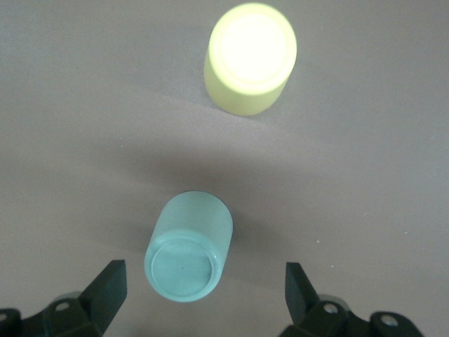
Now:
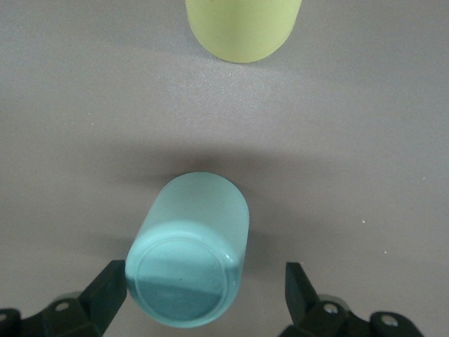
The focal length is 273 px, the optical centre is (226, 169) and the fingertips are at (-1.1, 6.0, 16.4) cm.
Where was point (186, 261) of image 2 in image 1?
[187, 256]
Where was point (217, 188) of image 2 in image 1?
[212, 206]
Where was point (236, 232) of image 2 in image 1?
[222, 240]
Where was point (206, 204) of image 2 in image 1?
[203, 218]
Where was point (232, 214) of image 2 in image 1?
[221, 227]
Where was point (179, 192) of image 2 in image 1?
[184, 206]
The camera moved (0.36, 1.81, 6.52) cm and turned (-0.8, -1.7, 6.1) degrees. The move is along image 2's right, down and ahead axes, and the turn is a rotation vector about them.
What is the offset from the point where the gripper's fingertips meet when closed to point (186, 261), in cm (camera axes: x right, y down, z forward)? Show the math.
In image 1: (187, 256)
Lens distortion: small
Corrected for the turn = (187, 256) rotated by (0.8, 1.7, -6.1) degrees = (205, 255)
Shift in x = 205 − 186 = 19 px
Pixels from centre = 205 − 226 = -21 px
Depth = (focal length × move right − pixels from centre × move ahead) ÷ shift = (273 × 0.36 − (-21) × 6.52) ÷ 19 = (98.28 − (-136.92)) ÷ 19 = 235.2 ÷ 19 = 12.4 cm
Right of the camera = (x − centre x) × depth ÷ focal length = (186 − 226) × 12.4 ÷ 273 = -1.8 cm
Down from the camera = (y − centre y) × depth ÷ focal length = (261 − 169) × 12.4 ÷ 273 = 4.2 cm
From the fingertips = (right, down, depth) − fingertips = (-1.8, 4.2, 12.4) − (-1.1, 6.0, 16.4) = (-0.7, -1.8, -4.0) cm
Between the fingers? no
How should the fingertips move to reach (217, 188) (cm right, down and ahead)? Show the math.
In image 1: (212, 206)
Lens distortion: small
Corrected for the turn = (212, 206) rotated by (0.8, 1.7, -6.1) degrees = (224, 203)
Shift in y = 203 − 188 = 15 px
Pixels from centre = 203 − 169 = 34 px
Depth = (focal length × move down − pixels from centre × move ahead) ÷ shift = (273 × 1.81 − 34 × 6.52) ÷ 15 = (494.13 − 221.68) ÷ 15 = 272.45 ÷ 15 = 18.2 cm
Right of the camera = (x − centre x) × depth ÷ focal length = (217 − 226) × 18.2 ÷ 273 = -0.6 cm
Down from the camera = (y − centre y) × depth ÷ focal length = (188 − 169) × 18.2 ÷ 273 = 1.3 cm
From the fingertips = (right, down, depth) − fingertips = (-0.6, 1.3, 18.2) − (-1.1, 6.0, 16.4) = (0.5, -4.7, 1.8) cm
Between the fingers? no
